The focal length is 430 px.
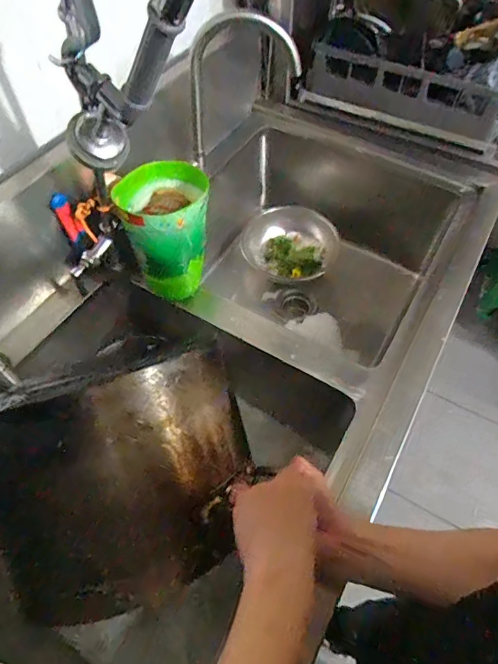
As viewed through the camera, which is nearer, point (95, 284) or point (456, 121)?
point (95, 284)

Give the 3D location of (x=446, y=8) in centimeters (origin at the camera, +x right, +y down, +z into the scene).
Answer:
(46.7, -76.4, 99.0)

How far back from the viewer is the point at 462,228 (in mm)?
1013

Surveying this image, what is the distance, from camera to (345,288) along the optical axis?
1.084m

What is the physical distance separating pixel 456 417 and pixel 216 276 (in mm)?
933

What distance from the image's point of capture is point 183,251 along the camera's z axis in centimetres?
67.6

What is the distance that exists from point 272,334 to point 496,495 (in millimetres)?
1026

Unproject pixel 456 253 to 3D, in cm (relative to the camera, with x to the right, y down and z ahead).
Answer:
(52.6, -20.0, 107.2)

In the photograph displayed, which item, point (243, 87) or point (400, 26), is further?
point (400, 26)

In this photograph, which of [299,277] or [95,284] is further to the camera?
[299,277]

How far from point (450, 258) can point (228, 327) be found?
686 millimetres

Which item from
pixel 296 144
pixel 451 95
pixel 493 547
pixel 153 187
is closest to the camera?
pixel 493 547

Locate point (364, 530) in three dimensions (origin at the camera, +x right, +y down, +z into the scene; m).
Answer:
(0.121, 0.209, 0.450)

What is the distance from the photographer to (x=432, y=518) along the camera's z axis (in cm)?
125.6

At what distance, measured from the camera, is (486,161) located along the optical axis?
3.041 ft

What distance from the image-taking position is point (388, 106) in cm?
101.4

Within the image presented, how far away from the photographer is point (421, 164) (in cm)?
92.2

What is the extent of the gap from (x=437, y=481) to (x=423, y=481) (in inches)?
1.66

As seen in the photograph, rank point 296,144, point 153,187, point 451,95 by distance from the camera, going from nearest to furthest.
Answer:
point 153,187 < point 451,95 < point 296,144

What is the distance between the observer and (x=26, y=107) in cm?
72.8

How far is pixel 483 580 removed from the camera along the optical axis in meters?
0.394

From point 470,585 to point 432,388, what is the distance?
1.157 metres

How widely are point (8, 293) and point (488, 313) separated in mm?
1506
